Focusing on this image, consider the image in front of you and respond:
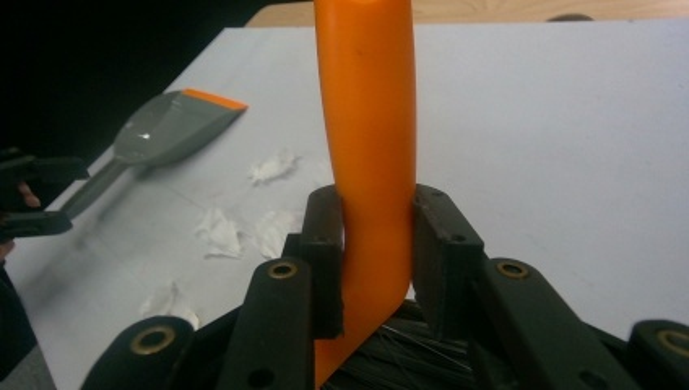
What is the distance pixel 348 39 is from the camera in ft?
0.267

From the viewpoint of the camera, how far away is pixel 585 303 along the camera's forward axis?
18.7cm

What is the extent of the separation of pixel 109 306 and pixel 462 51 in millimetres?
426

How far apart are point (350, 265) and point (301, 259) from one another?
25mm

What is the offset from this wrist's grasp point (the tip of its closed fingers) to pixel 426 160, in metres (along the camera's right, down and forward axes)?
(0.058, -0.037, 0.171)

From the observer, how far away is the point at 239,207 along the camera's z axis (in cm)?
34.6

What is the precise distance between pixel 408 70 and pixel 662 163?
0.215 m

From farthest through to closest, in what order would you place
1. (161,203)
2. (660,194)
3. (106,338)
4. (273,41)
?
(273,41) → (161,203) → (106,338) → (660,194)

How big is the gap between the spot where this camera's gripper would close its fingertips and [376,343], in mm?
128

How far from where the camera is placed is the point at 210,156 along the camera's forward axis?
1.380 feet

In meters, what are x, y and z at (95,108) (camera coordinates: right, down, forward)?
(-0.561, -0.198, 0.791)

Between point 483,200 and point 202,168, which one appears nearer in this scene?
point 483,200

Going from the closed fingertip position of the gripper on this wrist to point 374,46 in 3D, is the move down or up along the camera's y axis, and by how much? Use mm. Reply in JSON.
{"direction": "up", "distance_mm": 43}

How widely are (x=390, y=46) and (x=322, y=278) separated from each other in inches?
2.19

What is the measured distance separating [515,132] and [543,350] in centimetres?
24.6

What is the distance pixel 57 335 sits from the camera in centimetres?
35.1

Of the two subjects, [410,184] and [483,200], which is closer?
[410,184]

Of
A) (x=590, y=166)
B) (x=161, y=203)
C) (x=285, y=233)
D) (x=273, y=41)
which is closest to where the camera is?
(x=590, y=166)

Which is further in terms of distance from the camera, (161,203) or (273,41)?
(273,41)

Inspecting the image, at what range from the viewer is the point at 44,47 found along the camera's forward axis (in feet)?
2.330

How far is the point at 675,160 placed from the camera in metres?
0.208

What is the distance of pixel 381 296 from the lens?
3.94 inches

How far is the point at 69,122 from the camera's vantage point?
761mm

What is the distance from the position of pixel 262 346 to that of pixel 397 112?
0.199 ft

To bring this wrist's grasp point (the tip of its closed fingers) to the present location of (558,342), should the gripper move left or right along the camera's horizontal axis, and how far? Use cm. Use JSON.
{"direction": "right", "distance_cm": 2.3}

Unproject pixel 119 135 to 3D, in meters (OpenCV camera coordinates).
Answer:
(-0.329, -0.088, 0.515)

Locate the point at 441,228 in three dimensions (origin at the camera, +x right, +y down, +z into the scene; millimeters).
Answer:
(23, 7, 81)
